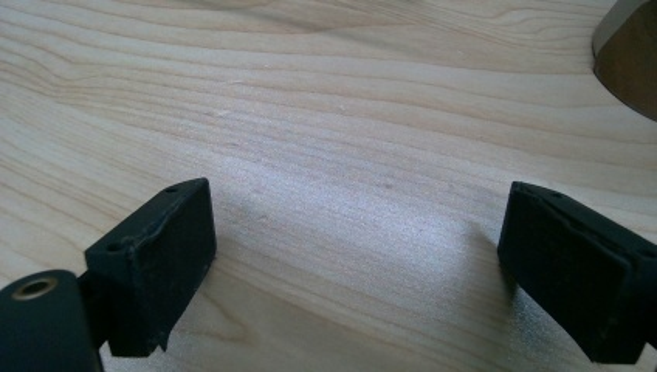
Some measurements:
far object the spot at (36, 223) vs the spot at (228, 36):
The spot at (228, 36).
the spot at (93, 186) vs the spot at (90, 256) closest:
The spot at (90, 256).
the spot at (99, 295) distance to camera:
55 mm.
the spot at (188, 61)/the spot at (549, 279) closer to camera:
The spot at (549, 279).
